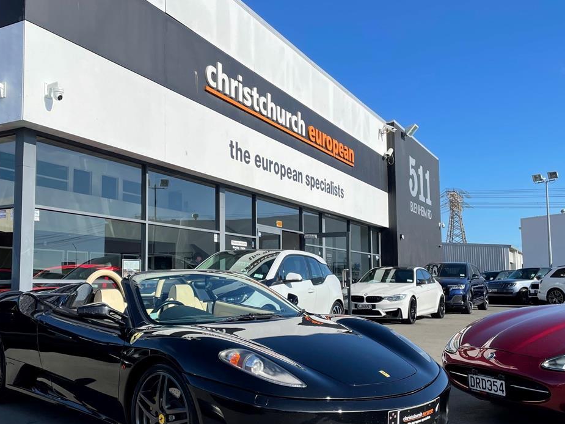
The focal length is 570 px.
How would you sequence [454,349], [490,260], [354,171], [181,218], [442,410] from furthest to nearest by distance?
[490,260], [354,171], [181,218], [454,349], [442,410]

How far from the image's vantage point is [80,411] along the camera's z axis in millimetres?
3799

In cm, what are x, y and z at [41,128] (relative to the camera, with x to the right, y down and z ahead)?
(-341, -118, 788)

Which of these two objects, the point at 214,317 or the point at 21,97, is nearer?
the point at 214,317

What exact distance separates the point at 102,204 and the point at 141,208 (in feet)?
2.93

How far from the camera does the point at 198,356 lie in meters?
3.04

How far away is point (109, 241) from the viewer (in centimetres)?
946

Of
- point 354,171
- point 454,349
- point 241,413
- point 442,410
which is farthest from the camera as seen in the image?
point 354,171

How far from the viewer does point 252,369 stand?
2903 mm

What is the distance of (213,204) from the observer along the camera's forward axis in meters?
12.2

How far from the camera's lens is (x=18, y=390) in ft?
14.9

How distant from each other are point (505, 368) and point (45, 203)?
6.71m

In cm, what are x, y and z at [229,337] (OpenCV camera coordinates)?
(-31, 73, 325)

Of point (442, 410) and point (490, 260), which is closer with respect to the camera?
point (442, 410)

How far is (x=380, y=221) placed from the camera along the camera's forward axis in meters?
21.7

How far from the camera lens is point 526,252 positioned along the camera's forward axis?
156 feet

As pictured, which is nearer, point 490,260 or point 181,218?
point 181,218

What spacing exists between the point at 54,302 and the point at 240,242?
28.0 ft

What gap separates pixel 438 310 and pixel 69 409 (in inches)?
505

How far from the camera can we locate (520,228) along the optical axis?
1913 inches

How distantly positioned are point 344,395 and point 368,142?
60.9 ft

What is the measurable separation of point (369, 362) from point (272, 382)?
2.36 ft

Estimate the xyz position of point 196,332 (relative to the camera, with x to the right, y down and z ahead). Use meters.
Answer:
(-0.51, 0.72, 3.31)
